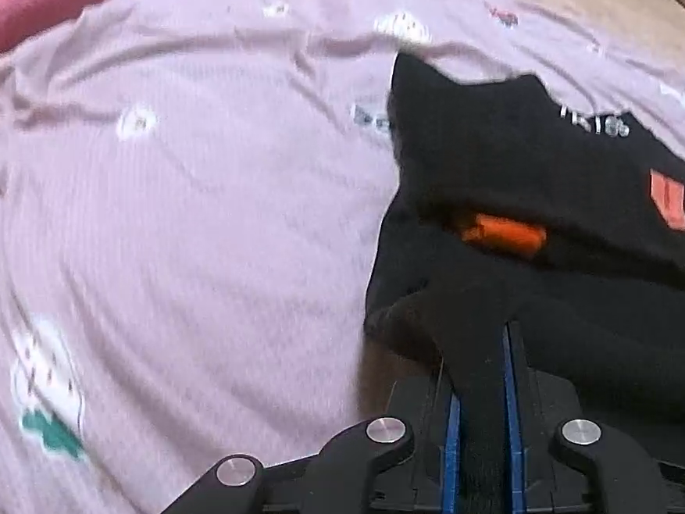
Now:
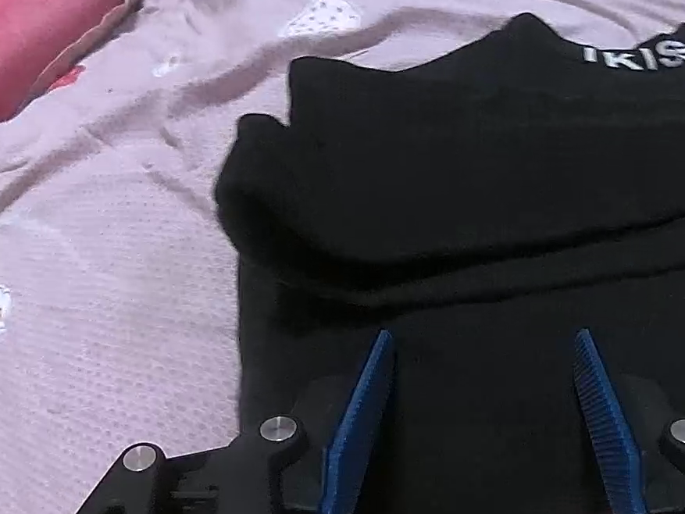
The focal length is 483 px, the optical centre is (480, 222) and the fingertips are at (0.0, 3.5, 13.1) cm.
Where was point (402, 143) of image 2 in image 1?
[462, 122]
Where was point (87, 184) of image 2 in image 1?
[232, 69]
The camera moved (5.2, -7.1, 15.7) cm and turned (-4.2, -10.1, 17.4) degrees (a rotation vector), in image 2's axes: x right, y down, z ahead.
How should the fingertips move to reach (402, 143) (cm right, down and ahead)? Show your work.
Match in image 1: (462, 122)
Lens distortion: small
With the camera's turn undone = (462, 122) rotated by (4.2, 10.1, -17.4) degrees = (511, 82)
Parallax in x = 511 - 402 = 109 px
Pixels from centre = 511 - 480 = 31 px
Depth = (focal length × move right - pixels from centre × move ahead) / parallax = (483 × 5.2 - 31 × 15.7) / 109 = (2511.6 - 486.7) / 109 = 2024.9 / 109 = 18.6 cm
Right of the camera = (x - centre x) × depth / focal length = (402 - 480) × 18.6 / 483 = -3.0 cm
Down from the camera = (y - centre y) × depth / focal length = (143 - 222) × 18.6 / 483 = -3.0 cm
Offset = (right, down, depth) - fingertips = (-3.0, -3.0, 18.6) - (0.0, 3.5, 13.1) = (-3.0, -6.5, 5.5) cm
Between the fingers? no
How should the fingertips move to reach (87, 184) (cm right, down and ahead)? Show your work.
Match in image 1: (232, 69)
Lens distortion: too large to triangulate
Estimated depth ≈ 20.3 cm
Right of the camera ≈ -22.1 cm
Down from the camera ≈ -2.1 cm
Offset = (right, down, depth) - fingertips = (-22.1, -2.1, 20.3) - (0.0, 3.5, 13.1) = (-22.1, -5.6, 7.2) cm
Between the fingers? no
